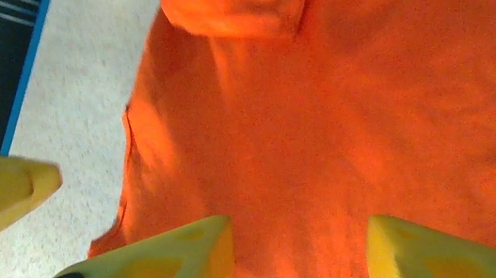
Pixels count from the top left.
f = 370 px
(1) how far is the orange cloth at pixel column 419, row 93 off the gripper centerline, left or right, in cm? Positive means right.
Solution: 7.3
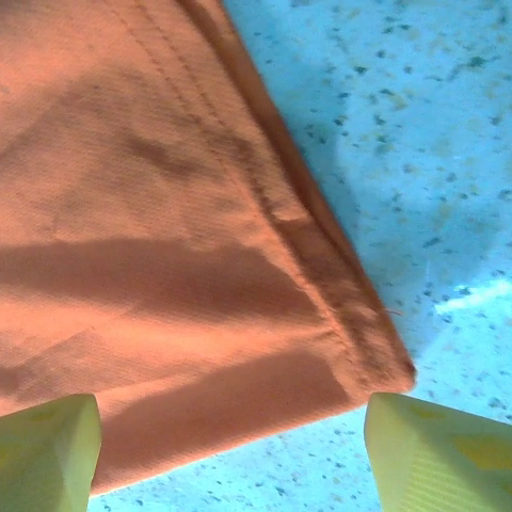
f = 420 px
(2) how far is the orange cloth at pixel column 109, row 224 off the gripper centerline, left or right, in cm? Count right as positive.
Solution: -4.1
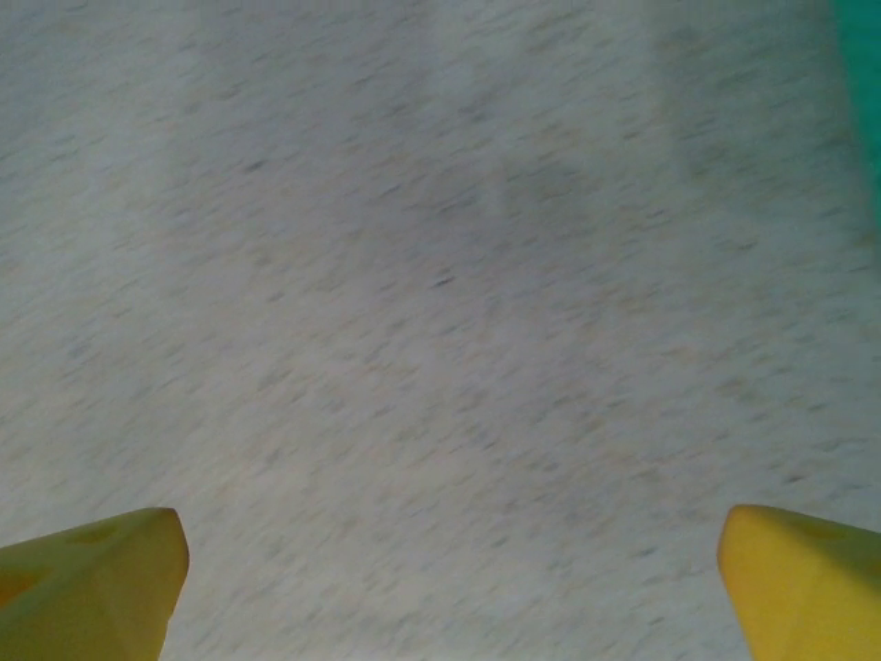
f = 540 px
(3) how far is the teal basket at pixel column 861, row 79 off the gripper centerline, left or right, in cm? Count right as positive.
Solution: 13.9
